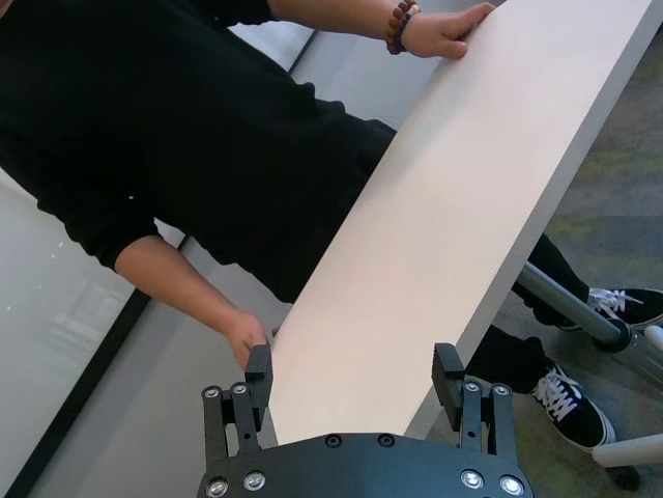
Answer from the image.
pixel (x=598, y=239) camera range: 119.8 cm
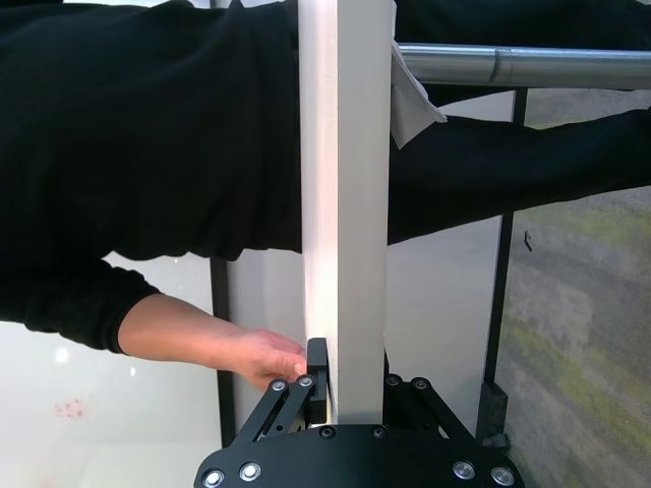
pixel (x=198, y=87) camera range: 47.9 cm
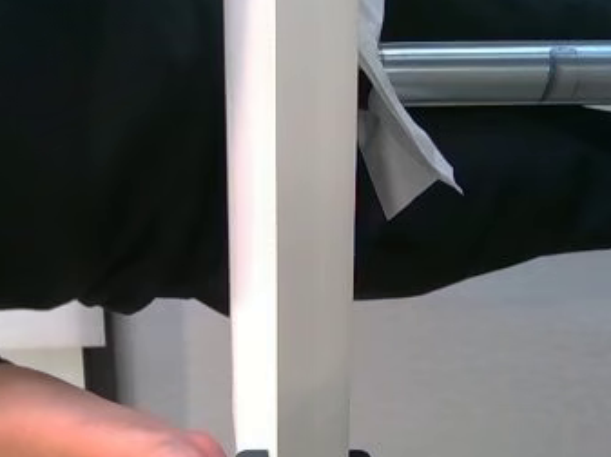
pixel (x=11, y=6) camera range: 50.1 cm
